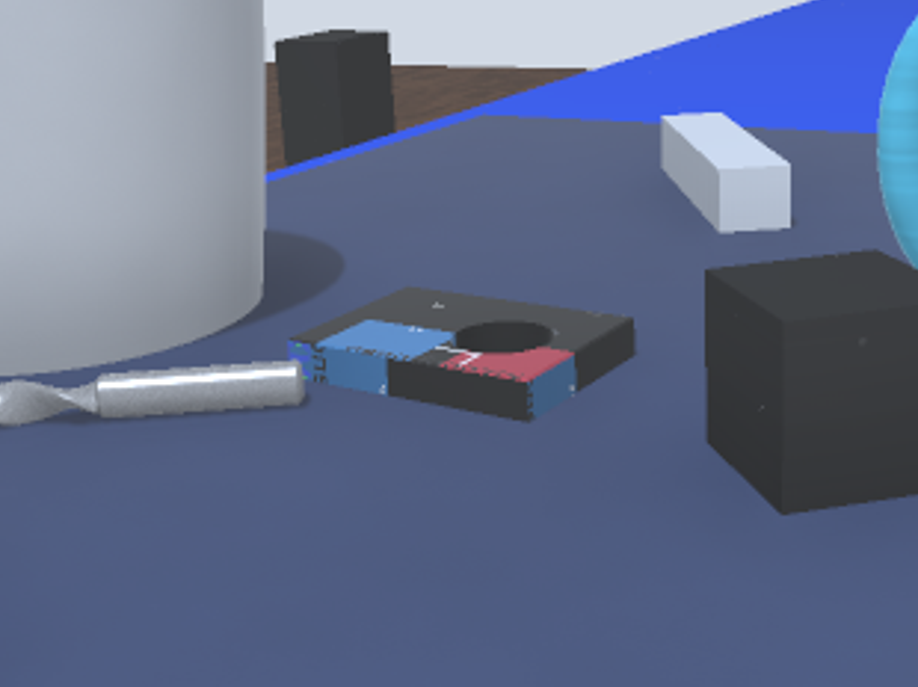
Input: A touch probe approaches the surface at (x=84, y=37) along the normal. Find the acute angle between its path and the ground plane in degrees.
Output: 3°.
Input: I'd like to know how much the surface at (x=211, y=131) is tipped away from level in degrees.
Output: 85°.
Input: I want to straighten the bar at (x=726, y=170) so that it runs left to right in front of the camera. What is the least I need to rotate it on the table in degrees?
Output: 88°.
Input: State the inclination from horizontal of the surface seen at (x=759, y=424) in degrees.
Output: 90°.
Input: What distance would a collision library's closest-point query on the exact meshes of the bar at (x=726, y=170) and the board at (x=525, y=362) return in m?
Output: 0.11 m.
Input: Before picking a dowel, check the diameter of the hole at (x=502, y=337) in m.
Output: 0.02 m.
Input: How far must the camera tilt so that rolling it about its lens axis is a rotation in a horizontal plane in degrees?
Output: 72°.
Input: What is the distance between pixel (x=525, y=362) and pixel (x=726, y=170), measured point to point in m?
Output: 0.15 m.
